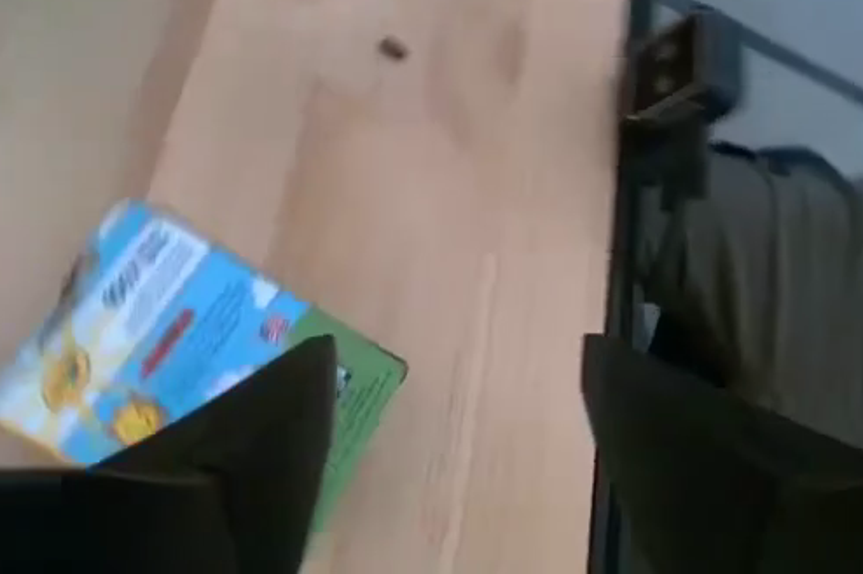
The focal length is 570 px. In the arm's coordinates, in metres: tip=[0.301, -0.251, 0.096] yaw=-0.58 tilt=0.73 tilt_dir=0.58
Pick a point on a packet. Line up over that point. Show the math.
Packet: at (172, 339)
Spot straight below the gripper: (358, 398)
Offset right in the image: about -0.059 m
Offset up in the image: about 0.015 m
Image right, in the arm's axes = (cos(yaw), sin(yaw)) = (cos(-0.58), sin(-0.58)) = (0.836, -0.548)
Image up, in the arm's axes = (-sin(yaw), cos(yaw)) = (0.548, 0.836)
Move = offset right * image right + offset up * image up = -0.059 * (0.836, -0.548) + 0.015 * (0.548, 0.836) = (-0.041, 0.045) m
New position = tip + move = (0.301, -0.251) + (-0.041, 0.045) = (0.260, -0.206) m
Length of the move = sqrt((-0.041)^2 + 0.045^2) = 0.061 m
Lined up before moving (within 0.02 m)? 0.061 >= 0.02, so no
